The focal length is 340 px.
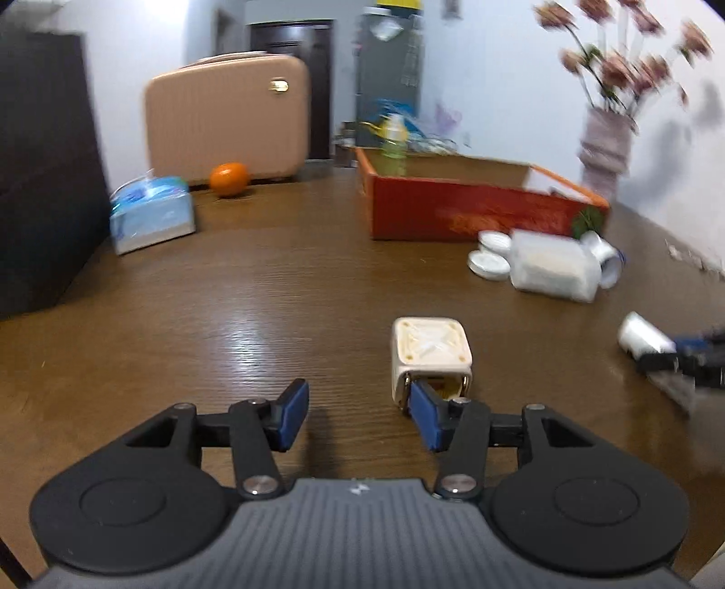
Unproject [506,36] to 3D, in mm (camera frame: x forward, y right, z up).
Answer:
(1163, 718, 1315)

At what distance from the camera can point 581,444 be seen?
0.233ft

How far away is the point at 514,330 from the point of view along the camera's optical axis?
0.239m

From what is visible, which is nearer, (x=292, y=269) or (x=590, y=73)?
(x=292, y=269)

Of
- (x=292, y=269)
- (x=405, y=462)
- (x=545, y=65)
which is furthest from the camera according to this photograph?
(x=545, y=65)

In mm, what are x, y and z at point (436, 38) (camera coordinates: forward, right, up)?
(2029, 598, 2096)

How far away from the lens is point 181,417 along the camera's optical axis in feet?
0.274

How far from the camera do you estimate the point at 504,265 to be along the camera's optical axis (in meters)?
0.305

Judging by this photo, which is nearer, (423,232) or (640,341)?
(640,341)

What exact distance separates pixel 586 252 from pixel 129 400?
0.396m

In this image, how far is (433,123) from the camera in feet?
7.833

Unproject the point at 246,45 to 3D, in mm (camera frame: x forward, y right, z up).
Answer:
(3444, -1565, 3510)

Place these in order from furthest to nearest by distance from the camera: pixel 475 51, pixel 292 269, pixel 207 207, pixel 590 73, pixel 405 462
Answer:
pixel 475 51 → pixel 590 73 → pixel 207 207 → pixel 292 269 → pixel 405 462

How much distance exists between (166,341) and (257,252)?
0.148 metres

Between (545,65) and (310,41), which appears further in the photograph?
(310,41)

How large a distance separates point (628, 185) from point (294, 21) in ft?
15.339

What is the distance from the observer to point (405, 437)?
162 mm

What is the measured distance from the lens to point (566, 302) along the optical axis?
27.4cm

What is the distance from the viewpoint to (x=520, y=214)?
0.352 metres

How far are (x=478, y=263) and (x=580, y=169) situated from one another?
3.283ft

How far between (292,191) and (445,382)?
456 millimetres

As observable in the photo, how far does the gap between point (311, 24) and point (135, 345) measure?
500.5 centimetres

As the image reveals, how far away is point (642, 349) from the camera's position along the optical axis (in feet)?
0.617
